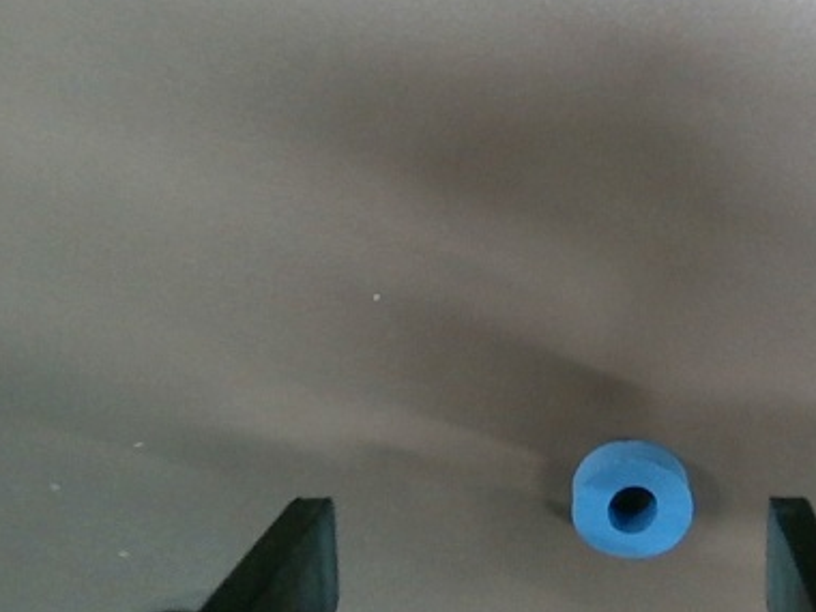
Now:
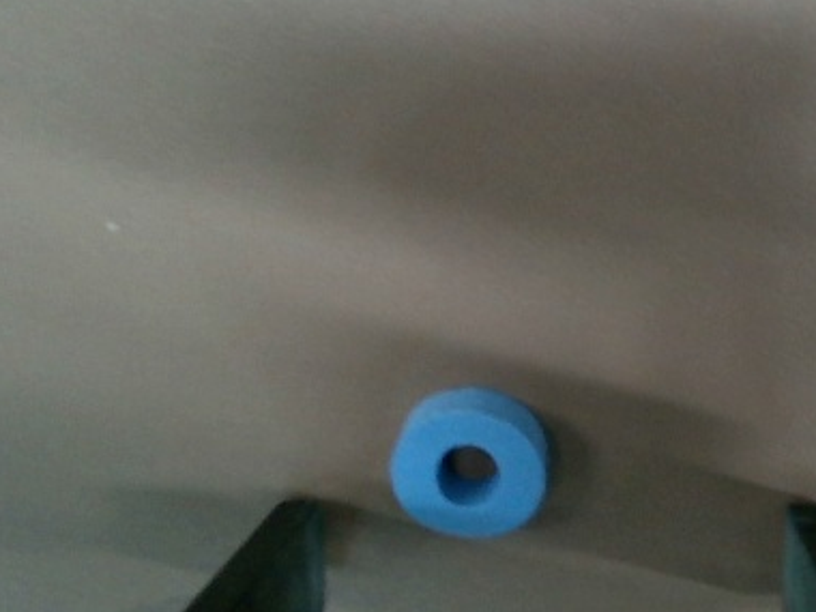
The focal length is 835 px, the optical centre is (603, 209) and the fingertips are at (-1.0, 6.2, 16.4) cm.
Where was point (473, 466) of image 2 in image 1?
[635, 500]
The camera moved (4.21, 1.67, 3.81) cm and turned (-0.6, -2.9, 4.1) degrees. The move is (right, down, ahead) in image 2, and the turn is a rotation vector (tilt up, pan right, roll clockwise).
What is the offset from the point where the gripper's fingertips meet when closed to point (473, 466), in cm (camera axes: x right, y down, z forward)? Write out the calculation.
Match in image 1: (635, 500)
Lens distortion: small
Corrected for the turn = (635, 500) rotated by (0.6, 2.9, -4.1) degrees = (698, 487)
Parallax in x = 698 - 473 = 225 px
Pixels from centre = 698 - 603 = 95 px
Depth = (focal length · move right - pixels from centre · move ahead) / parallax = (835 · 4.21 - 95 · 3.81) / 225 = (3515.35 - 361.95) / 225 = 3153.4 / 225 = 14.0 cm
Right of the camera = (x - centre x) · depth / focal length = (473 - 603) · 14.0 / 835 = -2.2 cm
Down from the camera = (y - centre y) · depth / focal length = (466 - 209) · 14.0 / 835 = 4.3 cm
Offset = (right, down, depth) - fingertips = (-2.2, 4.3, 14.0) - (-1.0, 6.2, 16.4) = (-1.2, -1.9, -2.4) cm
Between the fingers? no
